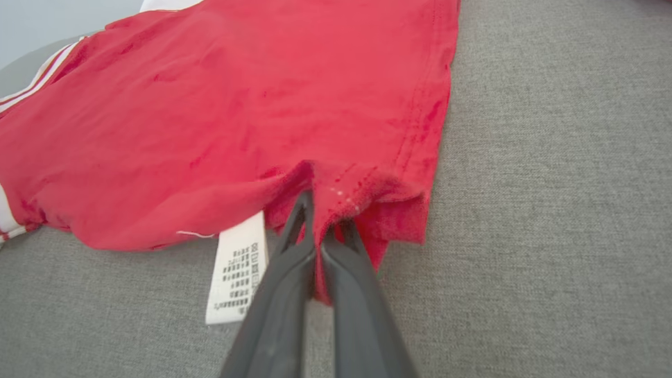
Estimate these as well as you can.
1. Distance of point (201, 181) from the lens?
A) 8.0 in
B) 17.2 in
A
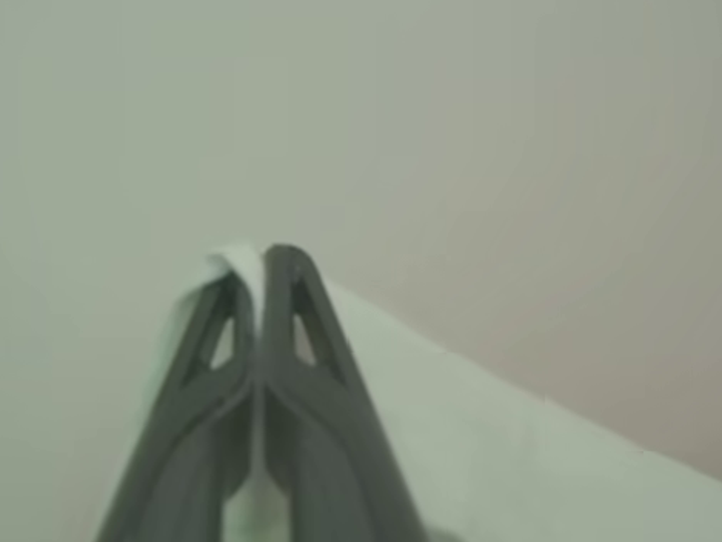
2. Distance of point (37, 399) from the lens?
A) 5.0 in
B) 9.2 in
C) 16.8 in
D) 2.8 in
B
